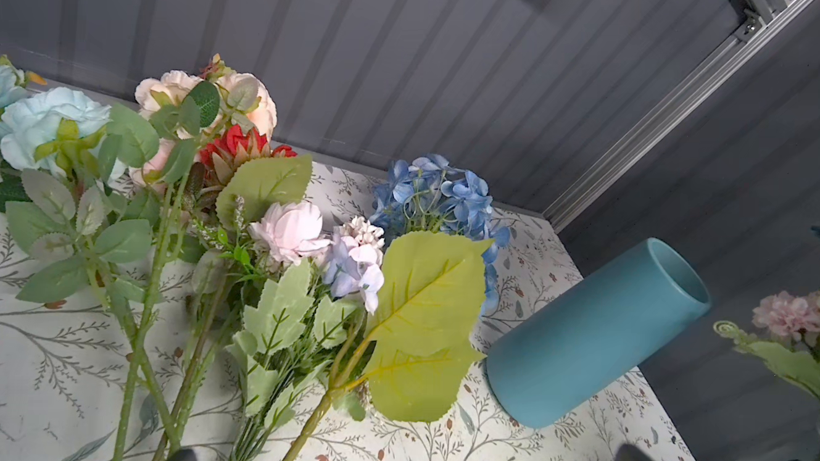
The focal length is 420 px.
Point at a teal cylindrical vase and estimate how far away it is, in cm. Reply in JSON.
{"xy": [627, 310], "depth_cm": 35.7}
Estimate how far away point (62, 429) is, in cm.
24.5
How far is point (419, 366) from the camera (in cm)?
36.1
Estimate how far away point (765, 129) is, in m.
0.631
